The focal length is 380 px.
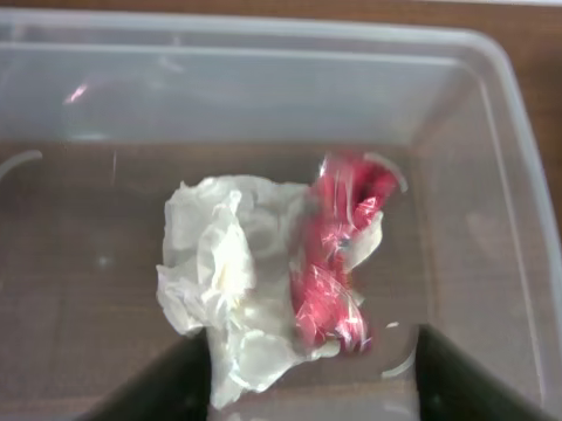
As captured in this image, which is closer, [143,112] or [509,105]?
[509,105]

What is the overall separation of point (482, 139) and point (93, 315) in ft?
0.788

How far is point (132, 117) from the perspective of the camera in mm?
250

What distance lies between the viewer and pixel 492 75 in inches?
6.87

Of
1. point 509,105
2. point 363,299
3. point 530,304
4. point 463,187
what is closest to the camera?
point 530,304

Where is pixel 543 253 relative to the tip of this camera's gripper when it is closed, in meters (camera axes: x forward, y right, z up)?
(0.052, 0.101, 0.016)

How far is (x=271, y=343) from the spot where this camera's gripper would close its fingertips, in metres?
0.084

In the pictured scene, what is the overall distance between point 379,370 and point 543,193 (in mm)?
138

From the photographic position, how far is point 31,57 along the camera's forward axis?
20.8cm

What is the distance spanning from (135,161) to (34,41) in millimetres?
90

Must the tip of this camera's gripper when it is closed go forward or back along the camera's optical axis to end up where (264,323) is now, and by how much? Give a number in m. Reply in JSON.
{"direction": "forward", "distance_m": 0.086}

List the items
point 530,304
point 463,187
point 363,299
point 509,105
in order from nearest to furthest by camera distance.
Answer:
point 530,304 < point 509,105 < point 463,187 < point 363,299

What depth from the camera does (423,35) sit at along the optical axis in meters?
0.184

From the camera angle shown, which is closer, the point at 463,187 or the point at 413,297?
the point at 463,187

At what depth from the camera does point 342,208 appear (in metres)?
0.202

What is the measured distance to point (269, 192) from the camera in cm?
22.4

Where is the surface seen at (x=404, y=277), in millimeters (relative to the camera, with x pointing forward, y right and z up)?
(244, 81, -44)

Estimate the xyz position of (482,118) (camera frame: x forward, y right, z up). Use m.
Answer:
(0.175, 0.097, 0.044)

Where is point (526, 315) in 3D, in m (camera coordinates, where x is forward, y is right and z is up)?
(0.143, 0.099, -0.042)

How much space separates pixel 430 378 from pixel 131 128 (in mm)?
240

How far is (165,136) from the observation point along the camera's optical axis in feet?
0.875

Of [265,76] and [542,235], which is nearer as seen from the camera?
[542,235]

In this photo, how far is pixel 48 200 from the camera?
10.26 inches

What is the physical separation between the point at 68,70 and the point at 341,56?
147 mm

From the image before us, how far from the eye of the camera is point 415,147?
10.43 inches

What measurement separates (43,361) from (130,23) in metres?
0.193

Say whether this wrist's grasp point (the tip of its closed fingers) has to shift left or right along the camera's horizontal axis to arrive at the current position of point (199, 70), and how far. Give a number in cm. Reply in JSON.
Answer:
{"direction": "left", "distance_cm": 5.2}
